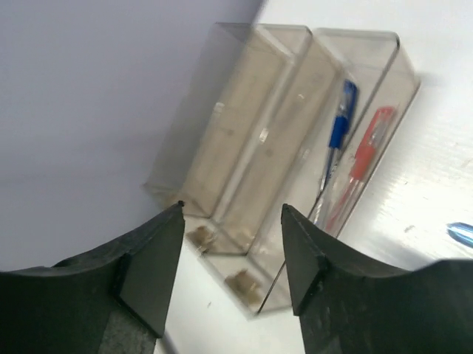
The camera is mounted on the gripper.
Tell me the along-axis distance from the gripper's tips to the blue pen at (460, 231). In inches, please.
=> Around 0.4in to go.
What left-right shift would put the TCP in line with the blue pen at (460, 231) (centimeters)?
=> 14.8cm right or so.
